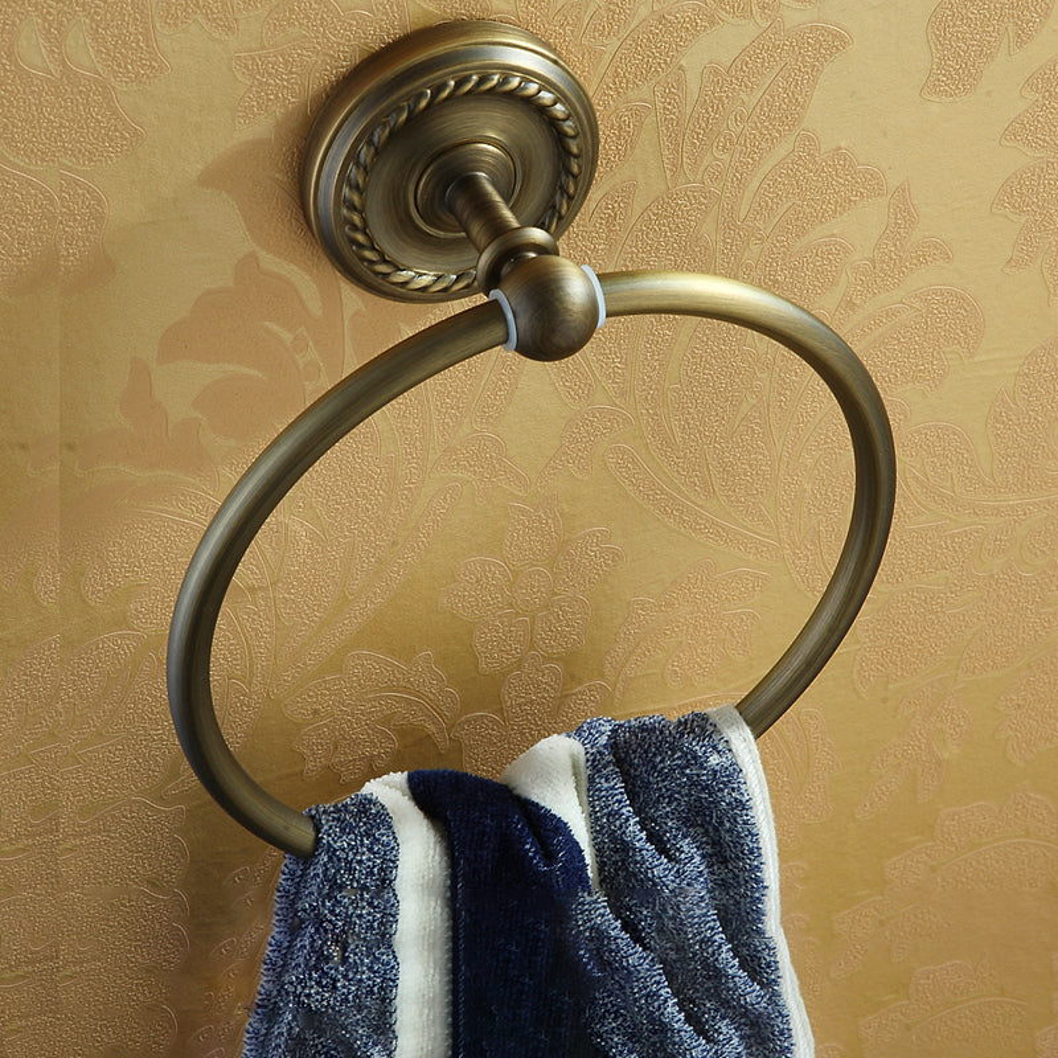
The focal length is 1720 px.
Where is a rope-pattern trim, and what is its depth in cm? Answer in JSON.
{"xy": [418, 107], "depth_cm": 37.1}
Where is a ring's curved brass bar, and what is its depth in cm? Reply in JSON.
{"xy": [464, 347], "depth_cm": 34.5}
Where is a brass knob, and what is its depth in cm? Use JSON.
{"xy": [550, 306], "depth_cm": 33.5}
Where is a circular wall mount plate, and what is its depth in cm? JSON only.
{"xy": [439, 140], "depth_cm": 37.6}
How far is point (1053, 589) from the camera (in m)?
0.51
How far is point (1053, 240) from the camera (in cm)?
45.5
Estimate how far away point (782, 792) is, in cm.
51.7
